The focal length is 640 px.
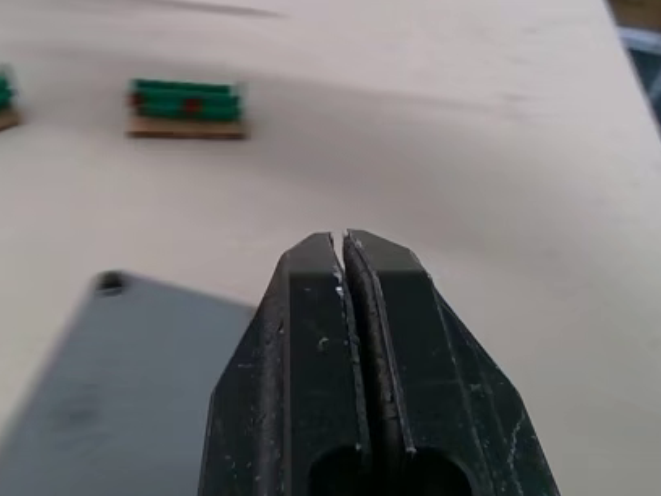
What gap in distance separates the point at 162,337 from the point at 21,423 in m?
0.03

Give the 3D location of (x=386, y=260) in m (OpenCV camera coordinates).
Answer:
(0.007, 0.001, 0.080)

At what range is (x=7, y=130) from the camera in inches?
10.02

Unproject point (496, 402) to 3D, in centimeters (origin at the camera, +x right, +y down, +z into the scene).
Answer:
(1.6, 1.5, 6.5)

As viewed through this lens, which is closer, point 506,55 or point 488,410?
point 488,410

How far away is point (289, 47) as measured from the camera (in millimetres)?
329

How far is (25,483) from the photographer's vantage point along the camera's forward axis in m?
0.12

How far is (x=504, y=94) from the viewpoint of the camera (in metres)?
0.34

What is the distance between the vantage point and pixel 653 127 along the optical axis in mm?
342

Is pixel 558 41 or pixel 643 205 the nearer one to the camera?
pixel 643 205

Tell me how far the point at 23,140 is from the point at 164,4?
129 millimetres

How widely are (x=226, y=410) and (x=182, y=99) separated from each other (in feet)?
0.73

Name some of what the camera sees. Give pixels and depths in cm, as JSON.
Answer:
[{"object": "lid", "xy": [109, 438], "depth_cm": 12.4}]

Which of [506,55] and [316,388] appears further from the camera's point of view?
[506,55]

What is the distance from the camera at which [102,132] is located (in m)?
0.26

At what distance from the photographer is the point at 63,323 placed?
0.657 feet

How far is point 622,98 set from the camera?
0.36 metres

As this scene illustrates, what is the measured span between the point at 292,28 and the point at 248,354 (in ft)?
0.99
